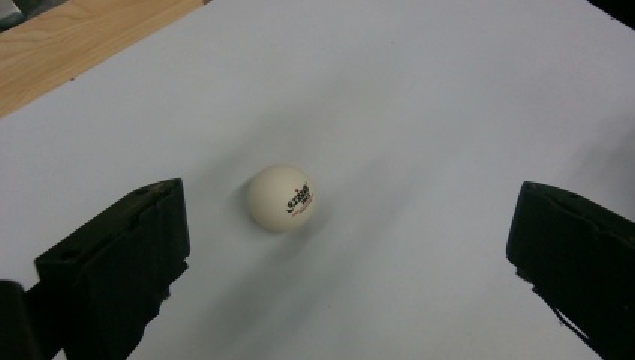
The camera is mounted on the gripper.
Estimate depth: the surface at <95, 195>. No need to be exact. It's roughly 21 centimetres from the lens.
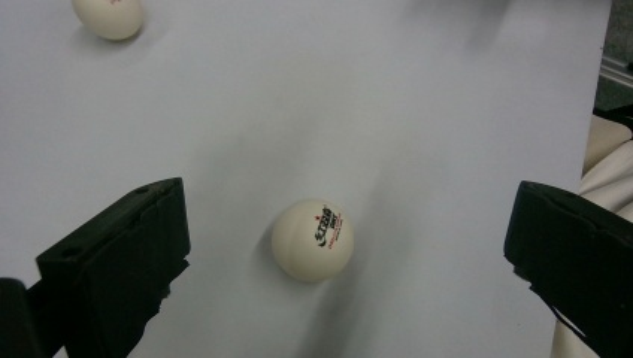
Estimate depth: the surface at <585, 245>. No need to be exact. It's roughly 7 centimetres from the lens.
